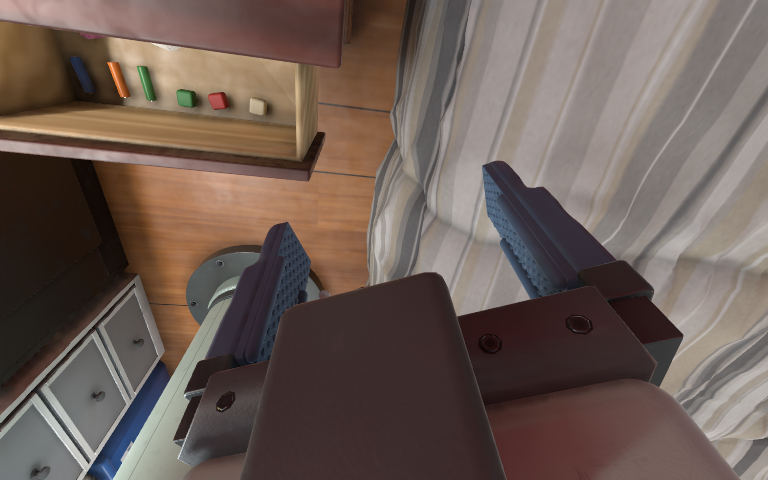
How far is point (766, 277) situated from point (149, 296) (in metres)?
1.524

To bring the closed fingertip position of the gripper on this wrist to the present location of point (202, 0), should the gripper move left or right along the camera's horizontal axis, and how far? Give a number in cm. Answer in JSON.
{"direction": "left", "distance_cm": 16.3}

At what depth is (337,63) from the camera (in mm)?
313

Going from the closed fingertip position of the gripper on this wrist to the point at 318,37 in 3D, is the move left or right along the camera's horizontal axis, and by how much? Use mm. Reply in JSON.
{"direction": "left", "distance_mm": 65}

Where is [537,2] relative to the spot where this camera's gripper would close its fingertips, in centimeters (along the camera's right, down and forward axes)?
(11.8, -17.4, 9.0)

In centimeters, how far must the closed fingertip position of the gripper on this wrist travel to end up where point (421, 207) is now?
30.7

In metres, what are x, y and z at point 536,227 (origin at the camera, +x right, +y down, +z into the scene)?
(0.049, -0.004, 0.102)

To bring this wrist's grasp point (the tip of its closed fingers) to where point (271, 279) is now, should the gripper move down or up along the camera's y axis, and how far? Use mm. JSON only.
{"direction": "down", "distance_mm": 27}

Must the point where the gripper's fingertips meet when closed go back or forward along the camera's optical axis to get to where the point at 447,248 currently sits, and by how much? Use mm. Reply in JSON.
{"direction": "forward", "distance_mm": 230}

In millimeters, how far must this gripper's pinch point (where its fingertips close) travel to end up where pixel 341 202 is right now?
850

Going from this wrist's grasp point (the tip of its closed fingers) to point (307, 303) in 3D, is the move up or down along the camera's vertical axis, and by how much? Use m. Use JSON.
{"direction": "down", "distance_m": 0.023}

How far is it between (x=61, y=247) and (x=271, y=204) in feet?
1.672

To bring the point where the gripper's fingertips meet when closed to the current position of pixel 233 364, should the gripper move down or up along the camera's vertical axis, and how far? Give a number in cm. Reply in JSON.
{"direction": "down", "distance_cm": 4.9}

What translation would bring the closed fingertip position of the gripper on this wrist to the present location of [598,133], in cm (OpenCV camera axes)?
(18.4, -8.1, 11.8)

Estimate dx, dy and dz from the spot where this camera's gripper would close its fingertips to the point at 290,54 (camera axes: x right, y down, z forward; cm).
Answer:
(-9.3, -16.8, 14.8)

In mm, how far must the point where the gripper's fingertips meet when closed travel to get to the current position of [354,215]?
867

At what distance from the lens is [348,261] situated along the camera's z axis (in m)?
1.111

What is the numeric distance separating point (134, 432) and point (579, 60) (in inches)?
62.99

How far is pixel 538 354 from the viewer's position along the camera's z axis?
2.40 inches

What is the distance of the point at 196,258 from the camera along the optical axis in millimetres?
1070
